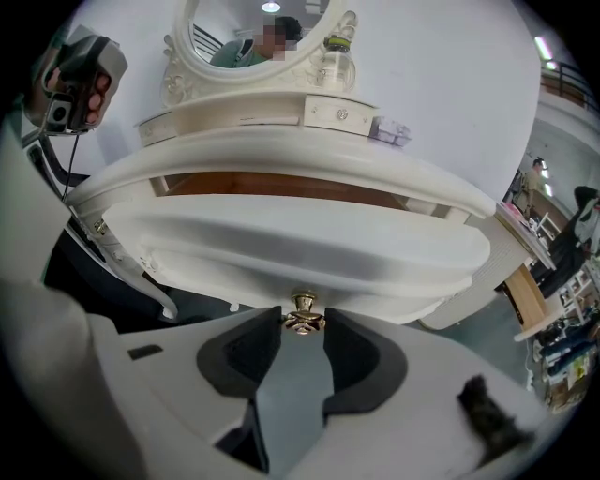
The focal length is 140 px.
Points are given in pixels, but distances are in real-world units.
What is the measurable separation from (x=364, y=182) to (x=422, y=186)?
0.05 m

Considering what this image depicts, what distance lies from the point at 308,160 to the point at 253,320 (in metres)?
0.11

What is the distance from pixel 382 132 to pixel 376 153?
31.8cm

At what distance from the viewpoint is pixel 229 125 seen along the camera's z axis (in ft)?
1.09

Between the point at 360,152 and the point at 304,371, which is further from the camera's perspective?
the point at 304,371

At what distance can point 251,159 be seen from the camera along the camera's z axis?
9.6 centimetres

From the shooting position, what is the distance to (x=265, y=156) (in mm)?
94

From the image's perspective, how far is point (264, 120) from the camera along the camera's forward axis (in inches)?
13.12

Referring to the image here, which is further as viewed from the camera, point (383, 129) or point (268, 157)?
point (383, 129)

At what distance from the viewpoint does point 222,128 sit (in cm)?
33.4

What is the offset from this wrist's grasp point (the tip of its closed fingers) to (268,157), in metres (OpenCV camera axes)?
(-0.018, -0.114, -0.012)

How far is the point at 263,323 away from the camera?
0.08m

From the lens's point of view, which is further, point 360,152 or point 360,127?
point 360,127

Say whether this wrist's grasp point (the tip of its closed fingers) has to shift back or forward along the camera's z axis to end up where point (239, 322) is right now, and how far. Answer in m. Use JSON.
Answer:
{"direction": "back", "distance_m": 0.032}

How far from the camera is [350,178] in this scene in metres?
0.10

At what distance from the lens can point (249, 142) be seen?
8.9cm

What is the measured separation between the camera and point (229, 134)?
0.290 ft

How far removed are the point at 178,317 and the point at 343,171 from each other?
0.99 metres

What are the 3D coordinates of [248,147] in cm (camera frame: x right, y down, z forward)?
(-3.9, -6.8, 9.0)

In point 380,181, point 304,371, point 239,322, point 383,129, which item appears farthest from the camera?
point 304,371

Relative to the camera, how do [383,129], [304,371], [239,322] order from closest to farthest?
[239,322] < [383,129] < [304,371]

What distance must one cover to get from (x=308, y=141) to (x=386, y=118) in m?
0.36

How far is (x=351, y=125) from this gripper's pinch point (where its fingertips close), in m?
0.40

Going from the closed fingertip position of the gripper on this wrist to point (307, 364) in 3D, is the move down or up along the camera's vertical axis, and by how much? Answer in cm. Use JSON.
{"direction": "down", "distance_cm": 45.1}

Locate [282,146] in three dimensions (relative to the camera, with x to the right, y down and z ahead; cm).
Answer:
(-1.4, -6.6, 8.9)

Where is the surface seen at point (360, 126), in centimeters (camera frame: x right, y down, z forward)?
(14.9, -29.1, 28.8)
